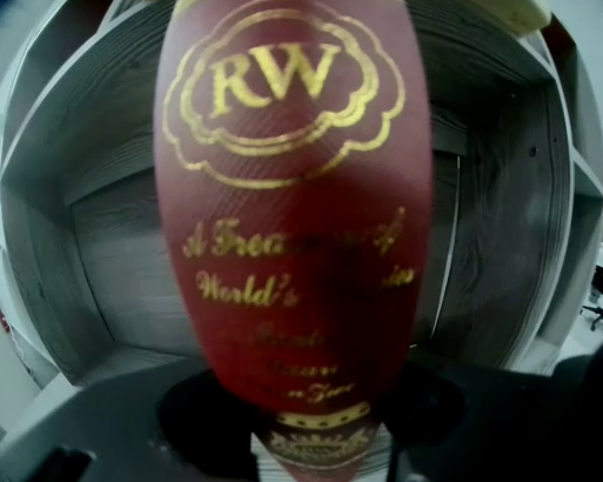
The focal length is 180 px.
If you measured straight from the surface at (x=486, y=231) to the surface at (x=486, y=233) with a ruler, what would you get? Reply in plain English.
=> Taking depth into account, the surface at (x=486, y=231) and the surface at (x=486, y=233) are 0.1 inches apart.
If you measured straight from the surface at (x=457, y=268) to the surface at (x=443, y=183) with a ruler, what would you get? Reply in plain English.
=> Taking depth into account, the surface at (x=457, y=268) and the surface at (x=443, y=183) are 4.2 inches apart.
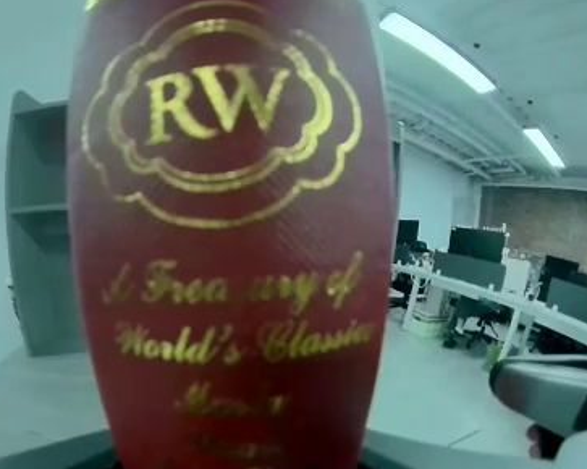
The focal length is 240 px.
If you measured straight from the surface at (x=28, y=359) to the surface at (x=55, y=390) with a ruler, what would you get? Reply in plain English.
=> Taking depth into account, the surface at (x=28, y=359) and the surface at (x=55, y=390) are 6.5 inches apart.
If you measured straight from the surface at (x=60, y=435) to the surface at (x=46, y=413) with a ruler, what would you get? Reply in plain English.
=> Taking depth into account, the surface at (x=60, y=435) and the surface at (x=46, y=413) are 2.7 inches apart.
